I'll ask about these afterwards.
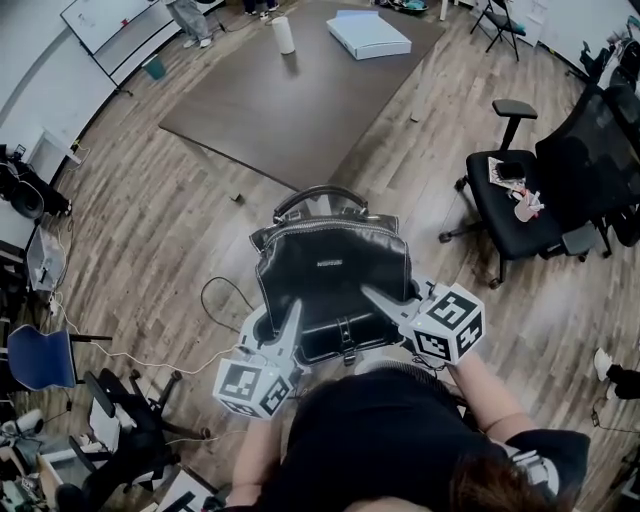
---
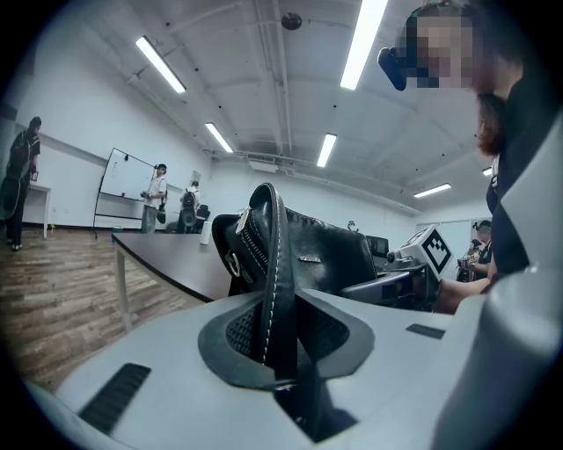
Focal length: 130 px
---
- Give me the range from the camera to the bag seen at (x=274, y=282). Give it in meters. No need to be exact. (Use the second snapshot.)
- 0.1 m.
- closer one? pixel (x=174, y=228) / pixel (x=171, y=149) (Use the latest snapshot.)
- Pixel (x=171, y=149).
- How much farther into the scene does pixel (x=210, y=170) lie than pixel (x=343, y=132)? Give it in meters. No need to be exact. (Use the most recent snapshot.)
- 2.1 m.
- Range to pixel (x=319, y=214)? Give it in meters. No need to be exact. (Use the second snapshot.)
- 4.4 m.
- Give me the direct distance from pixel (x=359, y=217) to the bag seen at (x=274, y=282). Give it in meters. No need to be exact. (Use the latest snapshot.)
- 5.0 m.
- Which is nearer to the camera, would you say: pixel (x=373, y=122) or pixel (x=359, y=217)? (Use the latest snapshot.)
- Pixel (x=373, y=122).
